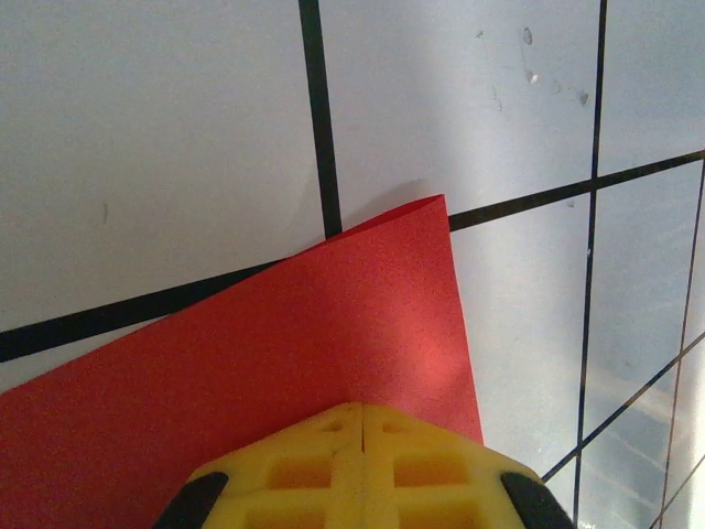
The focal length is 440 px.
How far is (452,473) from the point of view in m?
0.070

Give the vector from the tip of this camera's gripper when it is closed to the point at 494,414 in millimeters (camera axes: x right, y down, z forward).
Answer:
(41, 9, 33)

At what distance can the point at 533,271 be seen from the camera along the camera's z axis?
0.413 ft

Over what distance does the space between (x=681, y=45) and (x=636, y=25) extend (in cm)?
3.8

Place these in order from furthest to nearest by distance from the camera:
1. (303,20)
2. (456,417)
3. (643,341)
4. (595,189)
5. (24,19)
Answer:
(643,341), (595,189), (456,417), (303,20), (24,19)

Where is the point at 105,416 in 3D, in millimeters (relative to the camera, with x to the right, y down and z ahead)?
(-36, 22, 64)

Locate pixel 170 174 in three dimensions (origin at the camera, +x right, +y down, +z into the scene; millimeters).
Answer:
(-27, -14, 64)

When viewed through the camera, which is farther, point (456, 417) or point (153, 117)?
point (456, 417)

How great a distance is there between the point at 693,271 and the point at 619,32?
137 mm

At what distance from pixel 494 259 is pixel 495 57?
4.9cm

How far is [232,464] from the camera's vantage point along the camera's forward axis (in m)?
0.067

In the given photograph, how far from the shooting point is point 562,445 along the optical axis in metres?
0.157

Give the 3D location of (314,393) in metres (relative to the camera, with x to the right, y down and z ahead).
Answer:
(-0.007, 0.024, 0.084)

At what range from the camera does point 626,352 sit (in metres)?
0.177

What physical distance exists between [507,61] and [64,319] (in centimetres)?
10.5

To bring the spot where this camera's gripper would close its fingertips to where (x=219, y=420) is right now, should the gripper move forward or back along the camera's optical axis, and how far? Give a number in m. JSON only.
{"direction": "back", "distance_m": 0.019}

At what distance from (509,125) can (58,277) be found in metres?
0.100

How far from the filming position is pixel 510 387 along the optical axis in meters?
0.129

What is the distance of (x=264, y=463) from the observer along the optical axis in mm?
68

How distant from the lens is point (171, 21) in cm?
6.1

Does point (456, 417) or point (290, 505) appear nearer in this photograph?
point (290, 505)

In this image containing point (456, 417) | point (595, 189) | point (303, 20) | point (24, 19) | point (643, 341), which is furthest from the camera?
point (643, 341)

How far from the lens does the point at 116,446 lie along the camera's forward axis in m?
0.066

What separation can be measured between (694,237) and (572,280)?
110 millimetres

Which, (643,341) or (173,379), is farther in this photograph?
(643,341)

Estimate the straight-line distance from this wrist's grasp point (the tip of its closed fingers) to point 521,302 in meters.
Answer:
0.062

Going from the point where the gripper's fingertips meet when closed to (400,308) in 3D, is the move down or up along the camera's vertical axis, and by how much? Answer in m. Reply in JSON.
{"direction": "up", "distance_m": 0.026}
